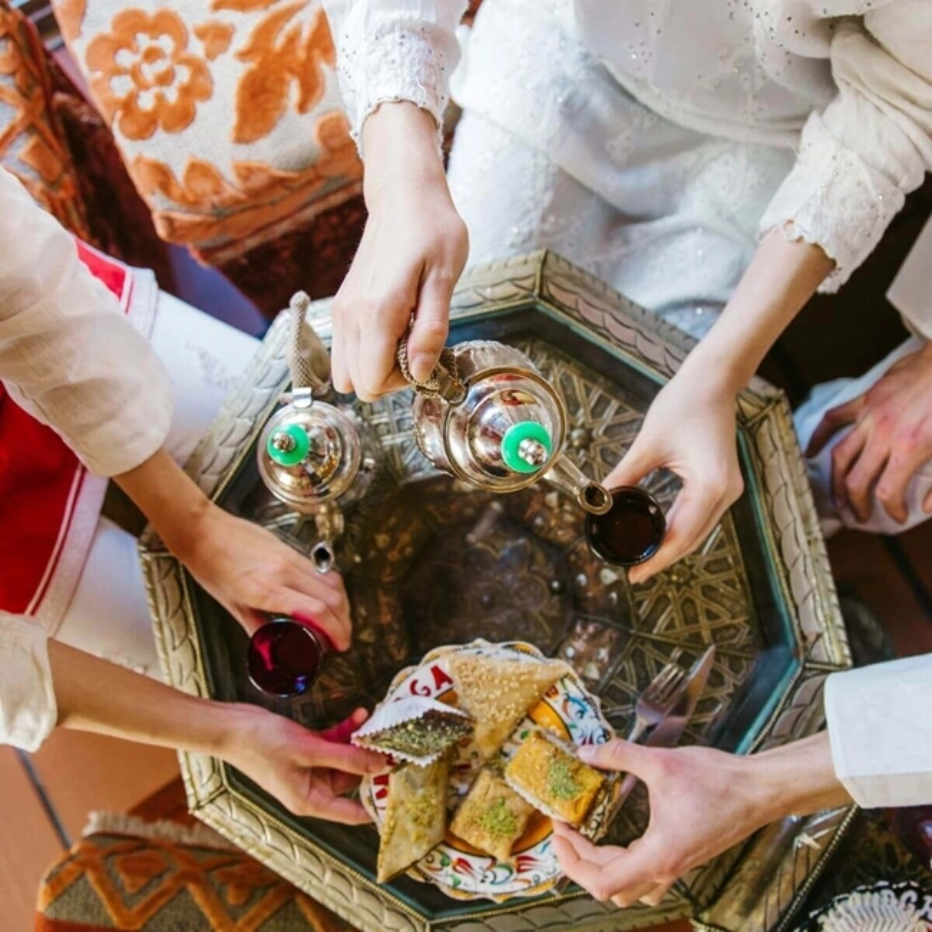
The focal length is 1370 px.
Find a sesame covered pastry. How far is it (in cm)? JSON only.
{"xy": [413, 816], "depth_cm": 104.3}
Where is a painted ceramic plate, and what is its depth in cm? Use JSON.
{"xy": [535, 840], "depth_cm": 106.7}
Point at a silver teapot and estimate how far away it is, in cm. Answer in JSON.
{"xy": [314, 442], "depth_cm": 101.4}
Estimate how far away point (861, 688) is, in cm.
101.7
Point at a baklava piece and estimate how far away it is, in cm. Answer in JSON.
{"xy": [415, 730], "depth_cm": 104.7}
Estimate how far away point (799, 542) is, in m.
1.100
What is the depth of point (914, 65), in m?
0.973
